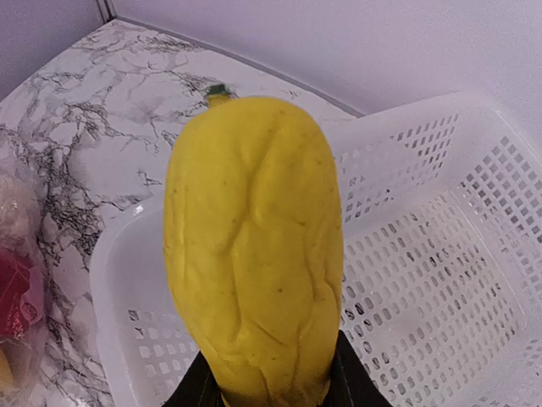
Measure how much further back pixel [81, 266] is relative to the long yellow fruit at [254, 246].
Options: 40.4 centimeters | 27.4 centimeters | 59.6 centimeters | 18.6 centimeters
18.6 centimeters
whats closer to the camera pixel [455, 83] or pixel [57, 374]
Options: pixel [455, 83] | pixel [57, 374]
pixel [57, 374]
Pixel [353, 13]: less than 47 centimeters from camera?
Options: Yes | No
Yes
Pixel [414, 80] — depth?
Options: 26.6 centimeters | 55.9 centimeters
26.6 centimeters
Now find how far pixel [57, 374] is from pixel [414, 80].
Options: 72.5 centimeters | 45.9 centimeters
45.9 centimeters
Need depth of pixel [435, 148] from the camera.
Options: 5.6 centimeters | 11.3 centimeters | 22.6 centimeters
22.6 centimeters
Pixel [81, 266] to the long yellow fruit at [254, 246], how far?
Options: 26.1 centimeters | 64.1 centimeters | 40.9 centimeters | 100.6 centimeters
26.1 centimeters
